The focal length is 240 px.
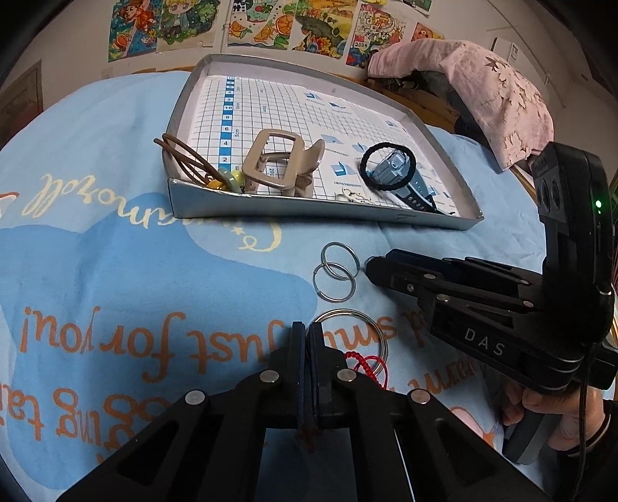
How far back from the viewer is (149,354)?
0.267 ft

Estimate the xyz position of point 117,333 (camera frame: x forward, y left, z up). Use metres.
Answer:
(0.080, 0.085, -0.029)

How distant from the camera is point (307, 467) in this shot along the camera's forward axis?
0.072 meters

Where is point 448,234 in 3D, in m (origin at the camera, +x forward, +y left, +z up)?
(0.232, -0.161, 0.039)

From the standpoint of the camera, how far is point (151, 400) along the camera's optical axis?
7.0cm

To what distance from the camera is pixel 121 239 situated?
11.2cm

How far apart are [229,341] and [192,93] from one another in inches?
9.29

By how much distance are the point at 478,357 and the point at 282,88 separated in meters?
0.344

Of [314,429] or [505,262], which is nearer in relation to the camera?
[314,429]

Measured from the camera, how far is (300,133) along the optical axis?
21.3 centimetres

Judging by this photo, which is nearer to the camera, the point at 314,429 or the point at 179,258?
the point at 314,429

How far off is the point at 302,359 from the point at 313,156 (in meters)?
0.130

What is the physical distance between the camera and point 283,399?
0.227 ft

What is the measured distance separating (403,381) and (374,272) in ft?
0.239

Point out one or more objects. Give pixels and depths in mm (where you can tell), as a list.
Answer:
- large metal key ring (359, 318)
- blue printed cloth (115, 270): 99 mm
- pink cloth (482, 88)
- red cord bracelet (367, 365)

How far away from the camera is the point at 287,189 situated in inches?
5.90

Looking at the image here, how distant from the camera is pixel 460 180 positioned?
0.279m

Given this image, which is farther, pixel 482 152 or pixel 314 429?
pixel 482 152
